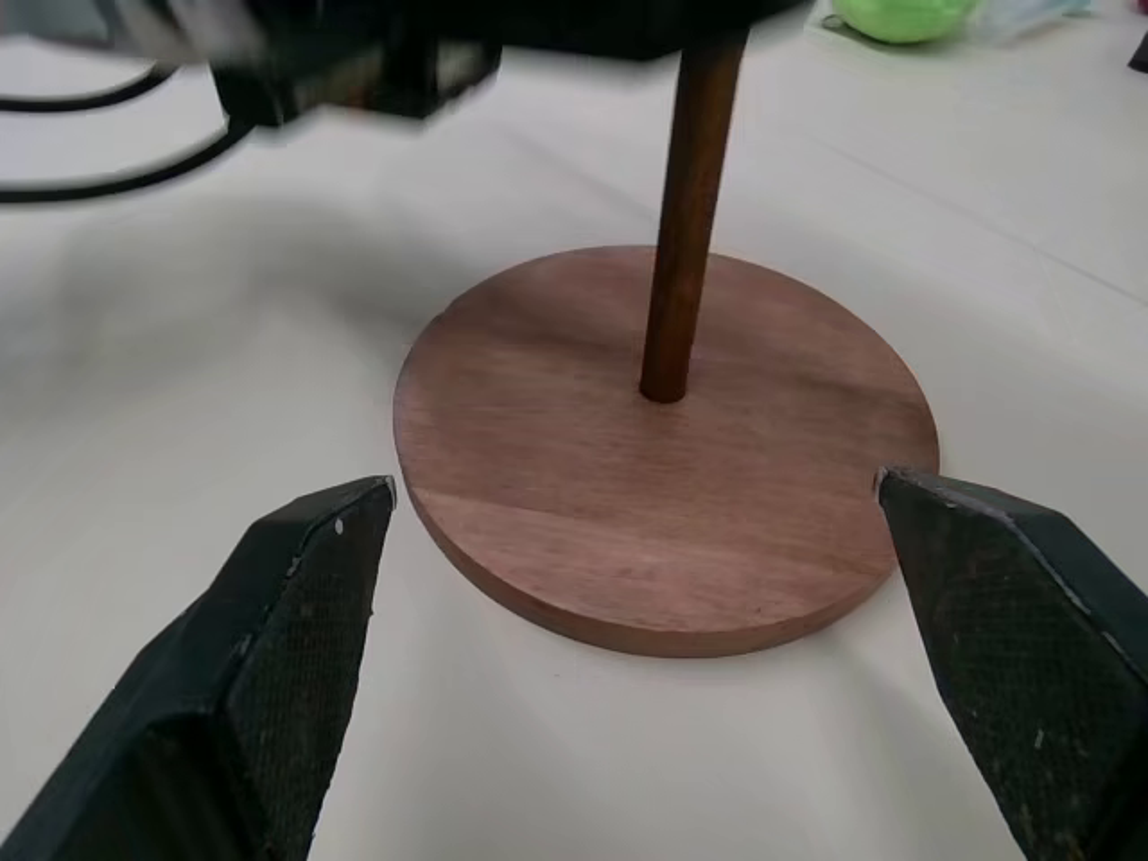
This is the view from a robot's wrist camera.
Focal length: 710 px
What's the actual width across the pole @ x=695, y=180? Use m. 0.011
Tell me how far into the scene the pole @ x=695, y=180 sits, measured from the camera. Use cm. 14.6
